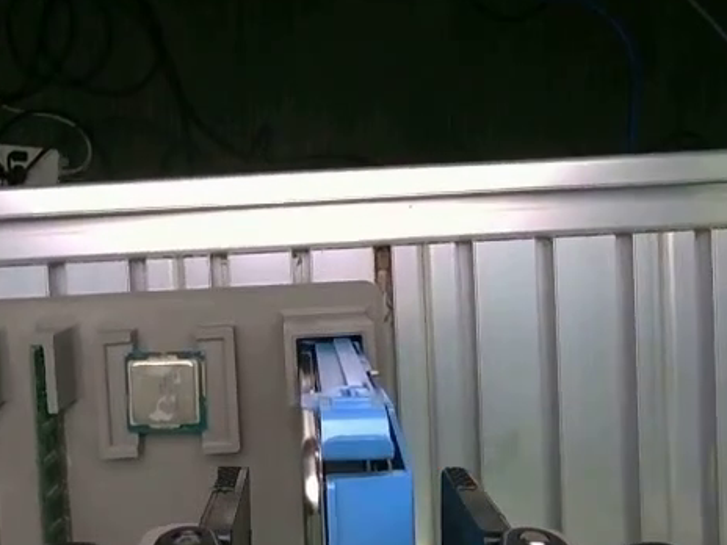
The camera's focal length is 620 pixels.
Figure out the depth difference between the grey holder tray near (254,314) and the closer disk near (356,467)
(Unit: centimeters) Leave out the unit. 14.3
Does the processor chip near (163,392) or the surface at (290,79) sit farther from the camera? surface at (290,79)
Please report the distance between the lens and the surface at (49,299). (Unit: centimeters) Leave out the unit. 28.2
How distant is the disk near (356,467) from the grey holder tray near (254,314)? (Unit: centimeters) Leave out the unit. 15.4
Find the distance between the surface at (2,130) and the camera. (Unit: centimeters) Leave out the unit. 106.3
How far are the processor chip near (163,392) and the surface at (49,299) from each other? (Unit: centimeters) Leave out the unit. 7.1
